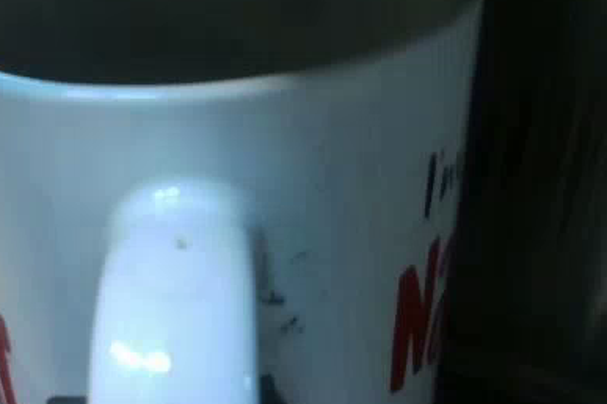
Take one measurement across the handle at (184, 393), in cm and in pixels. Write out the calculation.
True span ~ 1.7 cm
Edge pixels: (88, 393), (259, 393)
Span in the image = 259 - 88 = 171 px
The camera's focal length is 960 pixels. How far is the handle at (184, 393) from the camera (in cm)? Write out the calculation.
Distance = focal length * true span / span in the image = 960 * 1.7 / 171 = 9.5 cm
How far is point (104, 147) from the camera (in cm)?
11.9
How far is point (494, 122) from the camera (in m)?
0.17
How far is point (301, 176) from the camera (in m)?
0.12
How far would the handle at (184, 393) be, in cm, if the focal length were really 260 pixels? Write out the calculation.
Distance = focal length * true span / span in the image = 260 * 1.7 / 171 = 2.6 cm
